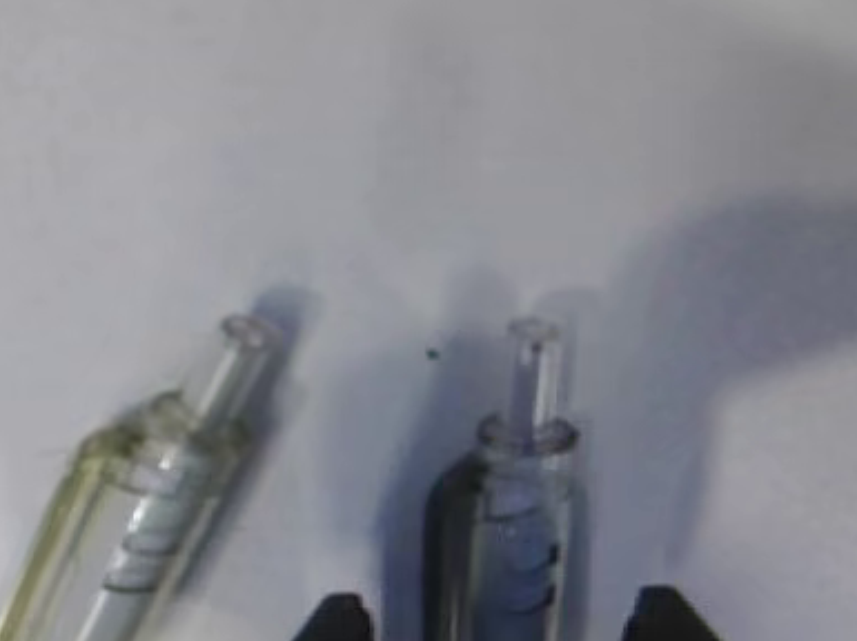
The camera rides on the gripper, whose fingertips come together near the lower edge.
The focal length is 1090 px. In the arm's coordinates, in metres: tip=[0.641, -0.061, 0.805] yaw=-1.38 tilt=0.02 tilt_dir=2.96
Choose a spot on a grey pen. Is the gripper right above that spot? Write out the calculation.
Grey pen: pixel (499, 508)
Going straight down, the gripper lands at: (489, 622)
Gap right in the image ≈ 0.002 m
Gap up in the image ≈ 0.014 m
Image right, in the arm's axes = (cos(yaw), sin(yaw)) = (cos(-1.38), sin(-1.38)) = (0.190, -0.982)
Image up, in the arm's axes = (-sin(yaw), cos(yaw)) = (0.982, 0.190)
Move = gap right × image right + gap up × image up = 0.002 × (0.190, -0.982) + 0.014 × (0.982, 0.190) = (0.014, 0.001) m
Target = tip + move = (0.641, -0.061) + (0.014, 0.001) = (0.655, -0.060) m
Length of the move = √(0.014² + 0.001²) = 0.014 m
Lined up (within 0.02 m)? 0.014 < 0.02, so yes
